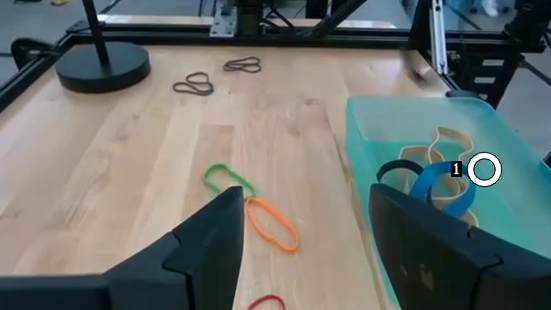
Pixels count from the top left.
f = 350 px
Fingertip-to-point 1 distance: forty centimetres.
